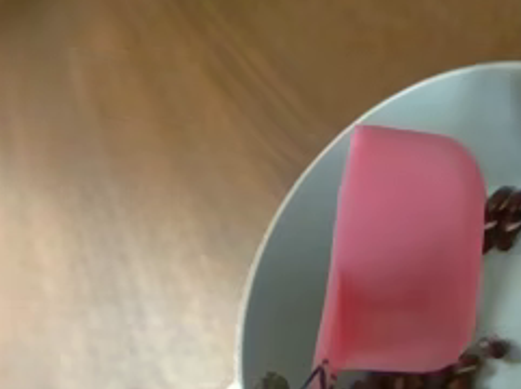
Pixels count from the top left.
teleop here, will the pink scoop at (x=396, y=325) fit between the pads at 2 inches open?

yes

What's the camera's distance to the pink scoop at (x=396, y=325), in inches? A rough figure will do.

4

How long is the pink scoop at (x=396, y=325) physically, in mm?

38

